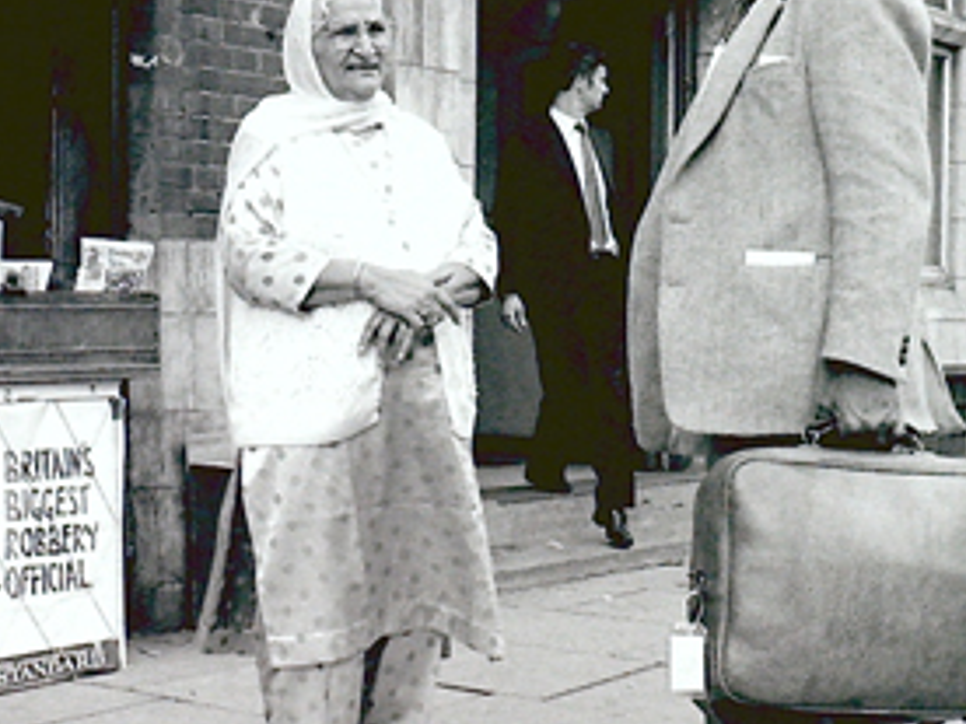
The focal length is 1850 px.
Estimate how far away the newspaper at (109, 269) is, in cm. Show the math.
Endpoints: (78, 265), (153, 265)
Actual size ~ 25.1 cm
Apparent size = 153 - 78 = 75 px
Distance = focal length * actual size / apparent size = 1850 * 25.1 / 75 = 619.1 cm
